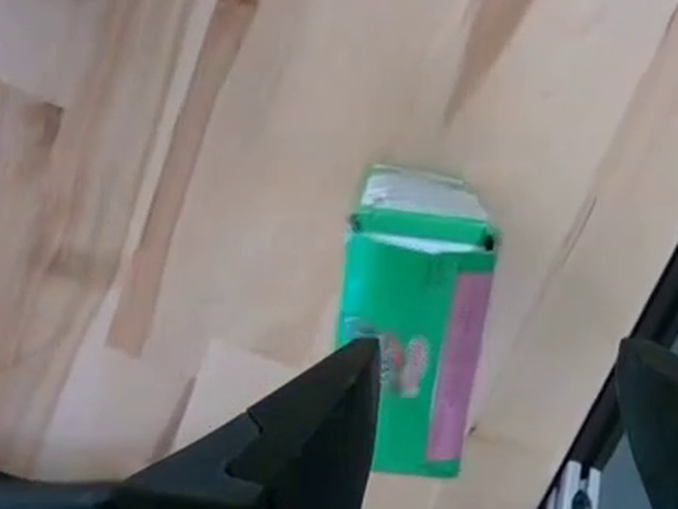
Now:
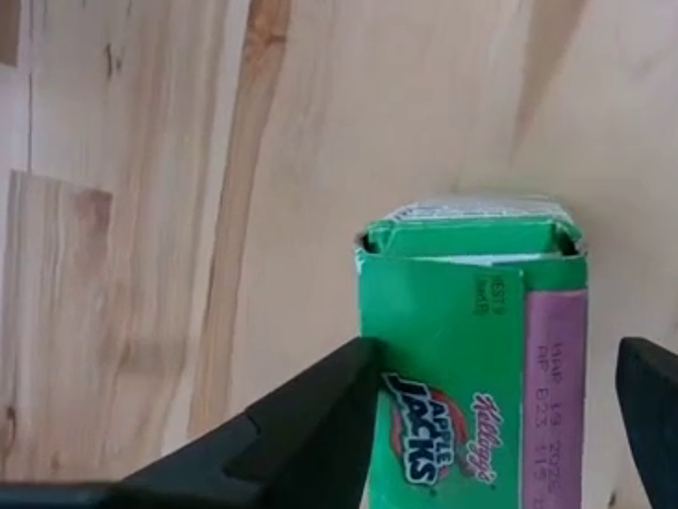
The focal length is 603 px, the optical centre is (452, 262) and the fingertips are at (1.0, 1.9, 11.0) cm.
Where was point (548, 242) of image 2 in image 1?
[479, 239]
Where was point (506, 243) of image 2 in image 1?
[450, 234]
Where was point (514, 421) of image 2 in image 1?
[435, 358]
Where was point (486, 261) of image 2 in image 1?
[436, 250]
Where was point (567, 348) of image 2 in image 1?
[476, 313]
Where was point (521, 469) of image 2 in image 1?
[435, 389]
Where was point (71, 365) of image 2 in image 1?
out of view
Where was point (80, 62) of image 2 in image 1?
out of view
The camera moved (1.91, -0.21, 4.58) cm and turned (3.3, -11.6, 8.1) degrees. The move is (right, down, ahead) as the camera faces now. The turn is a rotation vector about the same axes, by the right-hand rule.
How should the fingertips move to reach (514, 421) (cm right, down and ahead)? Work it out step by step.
Same point in image 1: (435, 358)
Lens distortion: small
With the camera's turn undone = (435, 358) rotated by (-3.3, 11.6, -8.1) degrees = (575, 389)
Parallax in x = 575 − 514 = 61 px
Pixels from centre = 575 − 452 = 123 px
Depth = (focal length × move right − pixels from centre × move ahead) ÷ parallax = (603 × 1.91 − 123 × 4.58) ÷ 61 = (1151.73 − 563.34) ÷ 61 = 588.39 ÷ 61 = 9.6 cm
Right of the camera = (x − centre x) × depth ÷ focal length = (514 − 452) × 9.6 ÷ 603 = 1.0 cm
Down from the camera = (y − centre y) × depth ÷ focal length = (421 − 262) × 9.6 ÷ 603 = 2.5 cm
From the fingertips = (right, down, depth) − fingertips = (1.0, 2.5, 9.6) − (1.0, 1.9, 11.0) = (0.0, 0.6, -1.4) cm
If I closed now, would that point be between the fingertips? yes
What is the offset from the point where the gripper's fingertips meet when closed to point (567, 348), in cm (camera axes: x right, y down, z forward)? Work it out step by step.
Same point in image 1: (476, 313)
Lens distortion: small
With the camera's turn undone = (476, 313) rotated by (-3.3, 11.6, -8.1) degrees = (611, 337)
Parallax in x = 611 − 567 = 44 px
Pixels from centre = 611 − 452 = 159 px
Depth = (focal length × move right − pixels from centre × move ahead) ÷ parallax = (603 × 1.91 − 159 × 4.58) ÷ 44 = (1151.73 − 728.22) ÷ 44 = 423.51 ÷ 44 = 9.6 cm
Right of the camera = (x − centre x) × depth ÷ focal length = (567 − 452) × 9.6 ÷ 603 = 1.8 cm
Down from the camera = (y − centre y) × depth ÷ focal length = (348 − 262) × 9.6 ÷ 603 = 1.4 cm
From the fingertips = (right, down, depth) − fingertips = (1.8, 1.4, 9.6) − (1.0, 1.9, 11.0) = (0.8, -0.5, -1.4) cm
If I closed now, would that point be between the fingertips? yes
